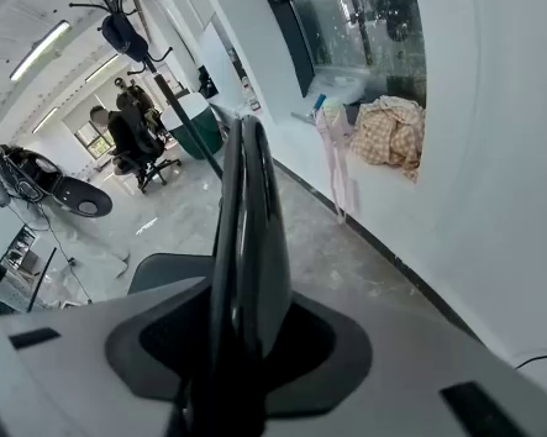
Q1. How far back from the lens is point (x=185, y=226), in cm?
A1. Around 141.3 cm

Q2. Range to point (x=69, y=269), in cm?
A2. Around 156.8 cm

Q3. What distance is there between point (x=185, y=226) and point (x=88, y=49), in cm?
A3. Around 514.9 cm

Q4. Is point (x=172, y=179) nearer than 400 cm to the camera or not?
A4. Yep

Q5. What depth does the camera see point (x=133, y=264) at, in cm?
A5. Around 133.0 cm

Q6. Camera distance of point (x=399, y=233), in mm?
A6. Around 649 mm

